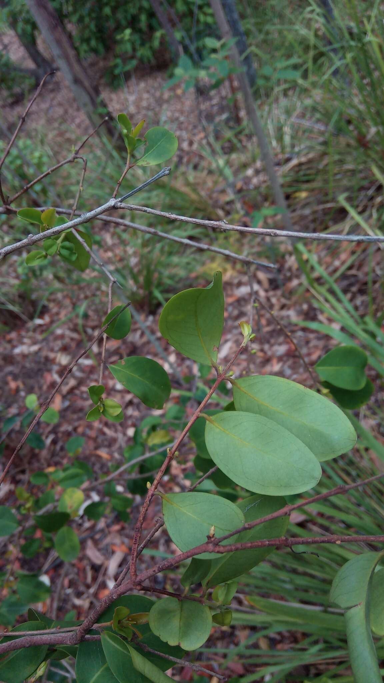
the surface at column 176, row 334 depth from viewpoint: 0.242m.
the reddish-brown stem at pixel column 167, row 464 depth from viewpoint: 0.227m.
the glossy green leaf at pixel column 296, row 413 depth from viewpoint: 0.232m.
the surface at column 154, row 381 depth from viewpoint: 0.303m.
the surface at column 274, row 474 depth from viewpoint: 0.211m.
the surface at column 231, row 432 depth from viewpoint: 0.228m.
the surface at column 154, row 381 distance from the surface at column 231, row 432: 0.088m.
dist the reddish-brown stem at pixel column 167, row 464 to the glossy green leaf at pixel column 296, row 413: 0.066m.
